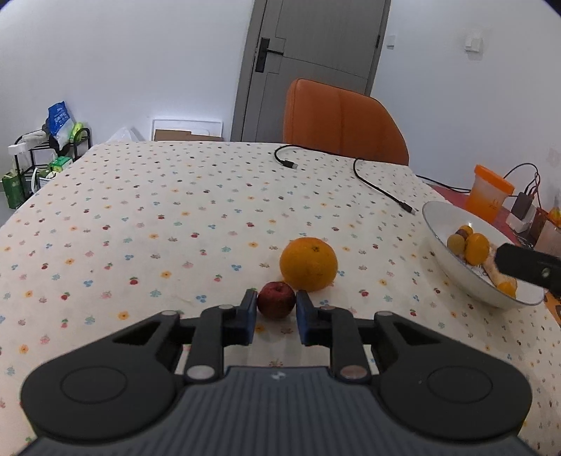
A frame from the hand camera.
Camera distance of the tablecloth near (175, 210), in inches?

Around 10.1 inches.

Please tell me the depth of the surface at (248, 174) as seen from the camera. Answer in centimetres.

Somewhere near 36.3 centimetres.

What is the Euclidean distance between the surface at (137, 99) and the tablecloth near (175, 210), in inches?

They're about 62.7 inches apart.

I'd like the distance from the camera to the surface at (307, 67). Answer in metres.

1.430 metres or so.

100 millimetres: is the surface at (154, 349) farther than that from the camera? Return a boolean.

false

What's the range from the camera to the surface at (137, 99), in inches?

Roughly 52.6 inches from the viewpoint.

